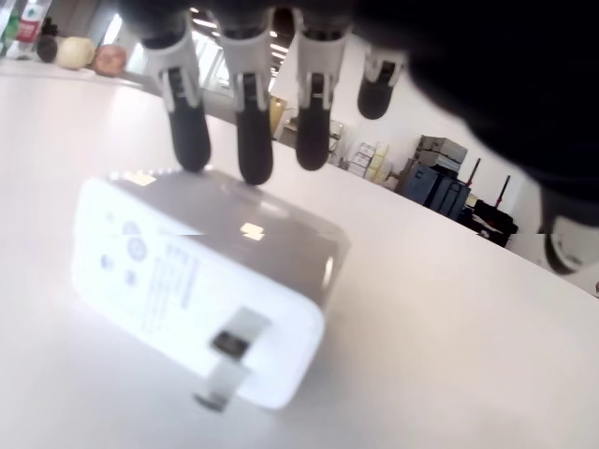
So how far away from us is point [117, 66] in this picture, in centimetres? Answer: 66
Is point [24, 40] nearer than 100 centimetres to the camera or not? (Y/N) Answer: Y
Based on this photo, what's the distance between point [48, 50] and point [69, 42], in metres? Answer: 0.06
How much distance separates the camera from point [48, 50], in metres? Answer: 0.56
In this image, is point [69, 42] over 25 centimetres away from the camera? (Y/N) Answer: Y
